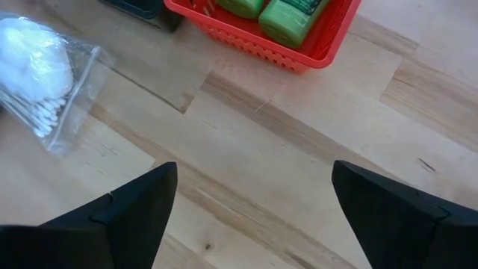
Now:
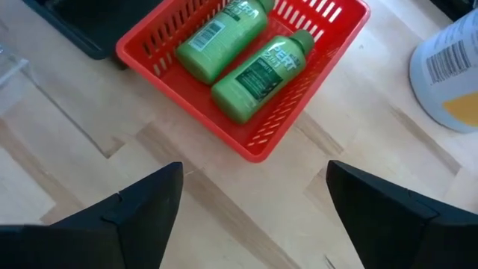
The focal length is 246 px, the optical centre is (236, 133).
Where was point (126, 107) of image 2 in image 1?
[186, 64]
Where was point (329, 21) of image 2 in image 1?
out of view
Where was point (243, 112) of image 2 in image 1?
[297, 32]
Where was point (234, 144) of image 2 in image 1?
[296, 56]
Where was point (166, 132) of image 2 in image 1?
[227, 77]
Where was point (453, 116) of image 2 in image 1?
out of view
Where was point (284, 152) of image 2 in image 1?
[349, 64]
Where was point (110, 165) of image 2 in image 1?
[187, 118]
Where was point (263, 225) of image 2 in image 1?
[343, 141]
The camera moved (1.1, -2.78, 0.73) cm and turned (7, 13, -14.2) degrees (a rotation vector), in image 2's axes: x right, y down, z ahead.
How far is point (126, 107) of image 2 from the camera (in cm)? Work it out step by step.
Same point in image 1: (186, 64)
Lens distortion: small
Without the rotation = (186, 64) rotated by (-7, -13, 14.2) degrees = (143, 74)
Disparity in y = 74 - 107 = -33 px
Pixels from centre = 74 - 133 = -59 px
Depth = (focal length * move down - pixels from centre * move ahead) / disparity = (246 * (-2.78) - (-59) * 0.73) / (-33) = (-683.88 - (-43.07)) / (-33) = -640.81 / (-33) = 19.4 cm
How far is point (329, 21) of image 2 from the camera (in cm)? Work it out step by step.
Same point in image 1: out of view, so can't triangulate
Depth: about 20.6 cm
